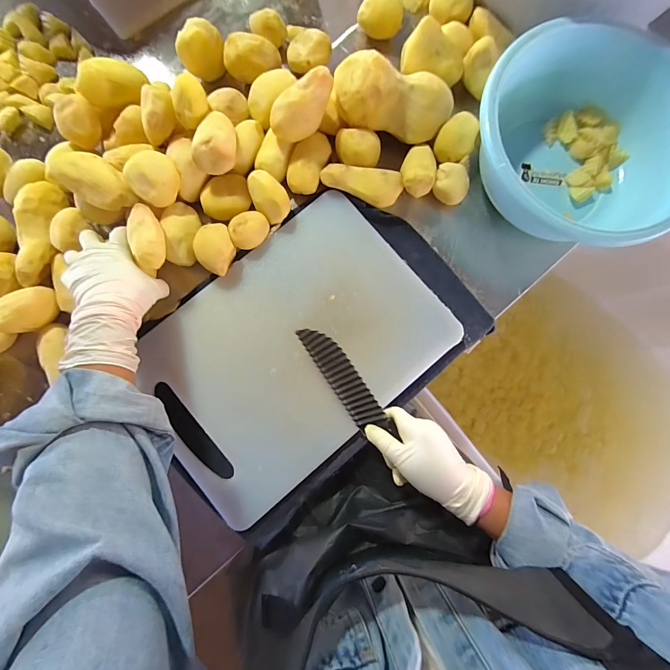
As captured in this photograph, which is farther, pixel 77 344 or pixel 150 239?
pixel 150 239

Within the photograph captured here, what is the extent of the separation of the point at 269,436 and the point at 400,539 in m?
0.200

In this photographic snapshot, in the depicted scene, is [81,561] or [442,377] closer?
[81,561]

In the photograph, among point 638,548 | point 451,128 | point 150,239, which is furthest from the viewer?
point 638,548

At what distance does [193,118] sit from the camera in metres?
0.404

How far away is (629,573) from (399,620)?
160 mm

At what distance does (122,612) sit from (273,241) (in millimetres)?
392

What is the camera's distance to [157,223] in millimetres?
396

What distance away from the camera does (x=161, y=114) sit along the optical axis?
0.407 m

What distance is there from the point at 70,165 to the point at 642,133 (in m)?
0.717

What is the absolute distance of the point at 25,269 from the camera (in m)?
0.410

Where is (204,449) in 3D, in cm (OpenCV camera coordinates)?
(-16.9, 14.8, 42.3)

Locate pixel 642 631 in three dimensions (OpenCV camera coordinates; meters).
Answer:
(0.184, 0.177, 0.196)

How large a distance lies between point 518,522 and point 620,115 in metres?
0.543

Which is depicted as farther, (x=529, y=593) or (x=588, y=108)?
(x=588, y=108)

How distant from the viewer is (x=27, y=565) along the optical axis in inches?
8.09

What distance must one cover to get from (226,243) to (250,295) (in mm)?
71

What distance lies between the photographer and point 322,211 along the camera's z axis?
457 millimetres

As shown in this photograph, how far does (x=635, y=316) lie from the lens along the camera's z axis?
91.4 cm

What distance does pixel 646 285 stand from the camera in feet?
2.764

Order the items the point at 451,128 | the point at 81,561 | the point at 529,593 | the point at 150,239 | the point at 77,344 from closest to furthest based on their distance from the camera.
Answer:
1. the point at 81,561
2. the point at 529,593
3. the point at 77,344
4. the point at 150,239
5. the point at 451,128

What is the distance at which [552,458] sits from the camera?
89.4 cm

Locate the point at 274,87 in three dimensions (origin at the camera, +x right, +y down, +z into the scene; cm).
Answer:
(-7.9, -32.5, 43.2)
